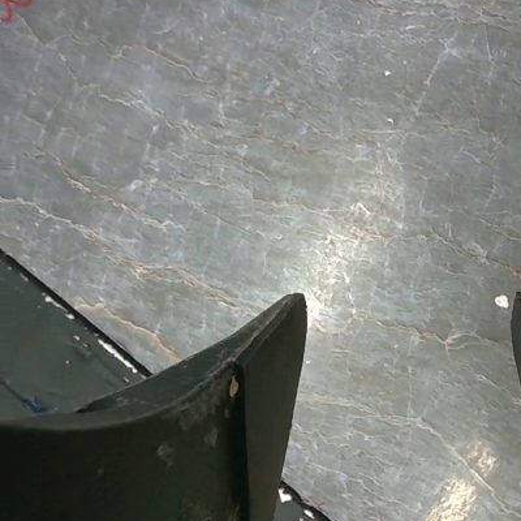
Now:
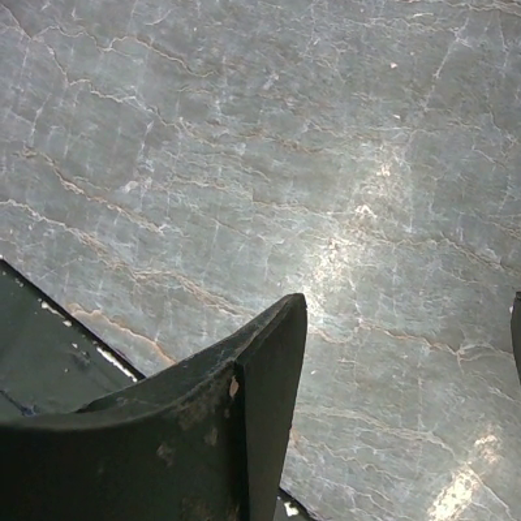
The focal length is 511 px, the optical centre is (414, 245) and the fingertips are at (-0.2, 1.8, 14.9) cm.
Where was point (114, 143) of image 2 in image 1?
[120, 144]
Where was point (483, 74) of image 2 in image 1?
[471, 82]
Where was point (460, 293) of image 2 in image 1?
[448, 285]
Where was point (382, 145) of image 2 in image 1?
[376, 146]
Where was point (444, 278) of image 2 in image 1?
[433, 271]
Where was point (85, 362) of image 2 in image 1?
[86, 354]
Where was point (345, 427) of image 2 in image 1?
[338, 415]
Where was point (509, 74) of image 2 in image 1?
[495, 82]
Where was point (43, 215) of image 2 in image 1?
[50, 212]
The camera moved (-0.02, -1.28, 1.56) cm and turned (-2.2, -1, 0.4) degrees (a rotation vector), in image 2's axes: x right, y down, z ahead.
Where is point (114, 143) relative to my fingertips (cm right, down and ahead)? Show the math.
In image 1: (120, 144)
Lens distortion: small
Corrected for the turn = (120, 144) rotated by (2.2, 1, -0.4) degrees = (129, 127)
Parallax in y = 127 - 143 = -16 px
Pixels from centre = 127 - 245 = -118 px
Depth = (focal length × move down - pixels from centre × move ahead) / parallax = (511 × (-1.28) - (-118) × 1.56) / (-16) = (-654.08 - (-184.08)) / (-16) = -470 / (-16) = 29.4 cm
Right of the camera ≈ -17.5 cm
Down from the camera ≈ -5.9 cm
From the fingertips = (right, down, depth) - fingertips = (-17.5, -5.9, 29.4) - (-0.2, 1.8, 14.9) = (-17.3, -7.7, 14.5) cm
Between the fingers? no
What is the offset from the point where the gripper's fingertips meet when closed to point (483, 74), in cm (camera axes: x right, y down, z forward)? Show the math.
In image 1: (471, 82)
Lens distortion: small
Corrected for the turn = (471, 82) rotated by (2.2, 1, -0.4) degrees = (480, 59)
Parallax in y = 59 - 74 = -15 px
Pixels from centre = 59 - 245 = -186 px
Depth = (focal length × move down - pixels from centre × move ahead) / parallax = (511 × (-1.28) - (-186) × 1.56) / (-15) = (-654.08 - (-290.16)) / (-15) = -363.92 / (-15) = 24.3 cm
Right of the camera = (x - centre x) × depth / focal length = (483 - 414) × 24.3 / 511 = 3.3 cm
Down from the camera = (y - centre y) × depth / focal length = (74 - 245) × 24.3 / 511 = -8.1 cm
From the fingertips = (right, down, depth) - fingertips = (3.3, -8.1, 24.3) - (-0.2, 1.8, 14.9) = (3.5, -9.9, 9.4) cm
Between the fingers? no
